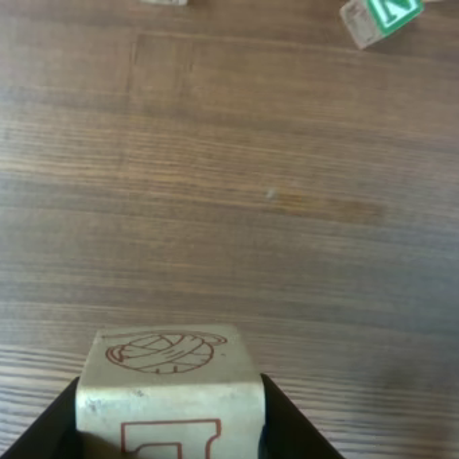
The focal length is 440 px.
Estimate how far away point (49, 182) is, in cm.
29.0
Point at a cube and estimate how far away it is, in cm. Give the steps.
Location: (170, 391)
Opposite edges: (77, 405), (264, 405)
Size in the image = 264 - 77 = 187 px
Physical size ≈ 3.1 cm
Depth = focal length * physical size / size in the image = 440 * 3.1 / 187 = 7.3 cm
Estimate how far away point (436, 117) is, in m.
0.301
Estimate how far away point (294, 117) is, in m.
0.294
